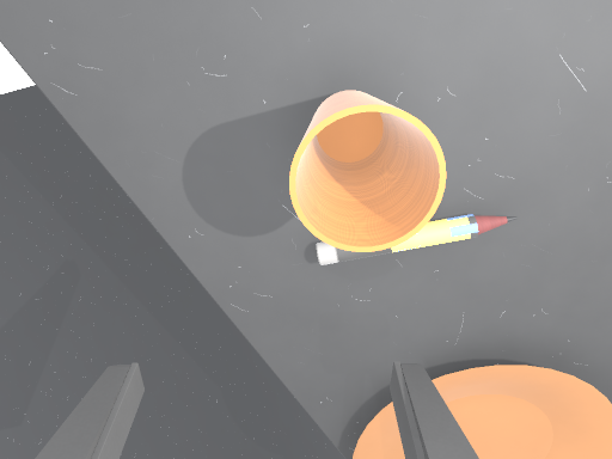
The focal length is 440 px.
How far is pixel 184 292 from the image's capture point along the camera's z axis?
3.157 feet

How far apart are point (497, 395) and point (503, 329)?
7.3 centimetres

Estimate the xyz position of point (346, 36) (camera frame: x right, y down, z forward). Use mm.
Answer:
(25, -119, 269)

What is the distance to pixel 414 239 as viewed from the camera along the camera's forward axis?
0.314 meters

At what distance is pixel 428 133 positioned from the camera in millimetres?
191

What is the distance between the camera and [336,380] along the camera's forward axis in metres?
0.400

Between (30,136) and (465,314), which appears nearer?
(465,314)

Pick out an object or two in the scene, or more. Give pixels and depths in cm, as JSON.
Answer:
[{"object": "marker", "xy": [426, 237], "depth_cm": 31.3}, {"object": "cup", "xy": [366, 173], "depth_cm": 28.2}, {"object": "plate", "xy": [510, 416], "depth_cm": 41.3}]

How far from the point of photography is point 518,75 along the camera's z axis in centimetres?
27.9

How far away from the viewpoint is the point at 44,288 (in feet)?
2.097

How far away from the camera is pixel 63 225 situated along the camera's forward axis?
73.2 cm

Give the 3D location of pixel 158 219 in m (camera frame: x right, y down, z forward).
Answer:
(-0.110, -0.008, 0.327)

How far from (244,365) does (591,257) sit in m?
0.853

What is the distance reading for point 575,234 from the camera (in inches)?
12.99

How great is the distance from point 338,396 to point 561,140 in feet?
0.925

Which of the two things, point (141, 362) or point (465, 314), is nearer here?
point (465, 314)

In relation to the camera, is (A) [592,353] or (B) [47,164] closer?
(A) [592,353]

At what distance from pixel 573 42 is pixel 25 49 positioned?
1.119ft
